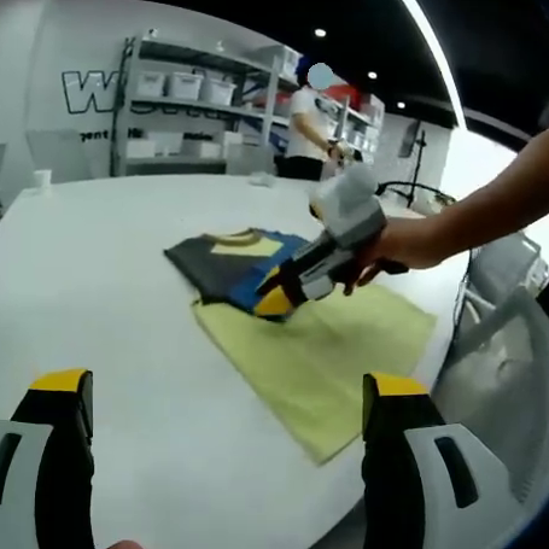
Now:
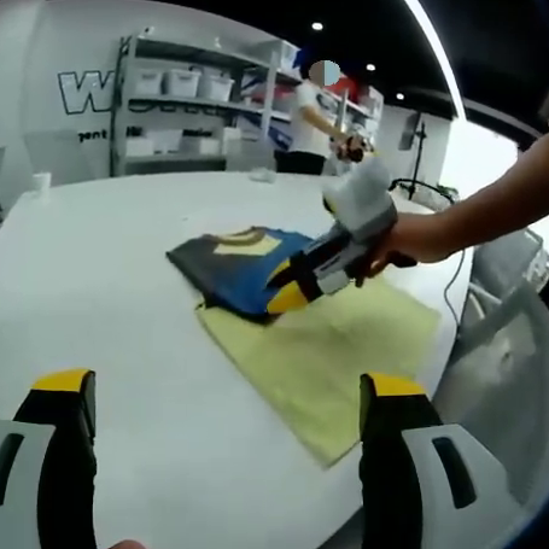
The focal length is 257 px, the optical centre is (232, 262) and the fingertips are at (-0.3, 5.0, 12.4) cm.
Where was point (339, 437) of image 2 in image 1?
[333, 435]
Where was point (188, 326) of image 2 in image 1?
[184, 323]
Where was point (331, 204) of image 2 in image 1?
[316, 209]
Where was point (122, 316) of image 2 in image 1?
[118, 313]
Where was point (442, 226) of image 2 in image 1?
[432, 229]
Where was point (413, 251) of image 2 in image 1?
[403, 257]
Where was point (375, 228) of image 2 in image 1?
[362, 233]
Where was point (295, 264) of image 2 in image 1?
[283, 270]
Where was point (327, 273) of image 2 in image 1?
[312, 279]
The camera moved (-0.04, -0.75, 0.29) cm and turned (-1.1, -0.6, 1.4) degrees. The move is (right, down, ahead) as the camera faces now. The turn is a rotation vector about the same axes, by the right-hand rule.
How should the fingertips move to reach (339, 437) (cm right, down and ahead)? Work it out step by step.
In image 1: (333, 435)
Lens distortion: too large to triangulate
Depth by eye ≈ 17.9 cm
Right of the camera ≈ 9.7 cm
Down from the camera ≈ 15.9 cm
Offset = (right, down, depth) - fingertips = (9.7, 15.9, 17.9) - (-0.3, 5.0, 12.4) = (10.0, 10.9, 5.5) cm
Between the fingers? no
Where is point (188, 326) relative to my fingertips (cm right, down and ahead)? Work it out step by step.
In image 1: (184, 323)
Lens distortion: small
Corrected for the turn = (184, 323) rotated by (1.1, 0.6, -1.4) degrees = (188, 319)
Disparity in y = 319 - 326 = -7 px, too small to triangulate
Depth by eye ≈ 29.6 cm
Right of the camera ≈ -5.2 cm
Down from the camera ≈ 7.6 cm
Offset = (right, down, depth) - fingertips = (-5.2, 7.6, 29.6) - (-0.3, 5.0, 12.4) = (-4.9, 2.6, 17.2) cm
Between the fingers? no
